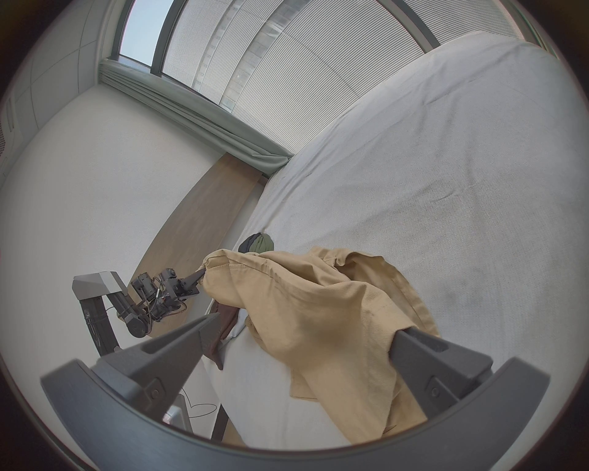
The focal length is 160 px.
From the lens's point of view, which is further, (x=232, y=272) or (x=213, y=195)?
(x=213, y=195)

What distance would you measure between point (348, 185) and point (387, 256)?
0.22m

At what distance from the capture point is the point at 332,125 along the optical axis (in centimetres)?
82.6

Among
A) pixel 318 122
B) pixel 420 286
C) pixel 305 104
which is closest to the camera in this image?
pixel 420 286

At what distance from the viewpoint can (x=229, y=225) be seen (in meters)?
1.10

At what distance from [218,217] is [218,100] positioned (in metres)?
1.00

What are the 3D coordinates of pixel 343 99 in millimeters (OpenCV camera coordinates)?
(346, -944, 864)

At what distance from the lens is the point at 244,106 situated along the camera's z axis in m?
1.02

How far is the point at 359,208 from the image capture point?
0.934 ft

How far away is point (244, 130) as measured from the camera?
1.07 m

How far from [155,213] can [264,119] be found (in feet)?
3.55

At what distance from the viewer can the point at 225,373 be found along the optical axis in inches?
13.30

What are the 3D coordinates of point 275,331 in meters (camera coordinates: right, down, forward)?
(-0.024, 0.120, 0.180)

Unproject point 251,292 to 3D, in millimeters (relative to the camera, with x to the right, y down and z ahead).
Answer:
(-70, 93, 245)

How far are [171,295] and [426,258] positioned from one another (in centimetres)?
46.8

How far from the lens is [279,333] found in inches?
6.82

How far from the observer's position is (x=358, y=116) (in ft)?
1.88

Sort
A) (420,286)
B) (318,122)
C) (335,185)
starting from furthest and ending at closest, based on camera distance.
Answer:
(318,122) > (335,185) > (420,286)

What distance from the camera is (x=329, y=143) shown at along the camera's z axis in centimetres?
65.6

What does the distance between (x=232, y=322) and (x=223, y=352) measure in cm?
11.7

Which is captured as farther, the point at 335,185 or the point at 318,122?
the point at 318,122

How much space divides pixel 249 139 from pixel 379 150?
1.13 m
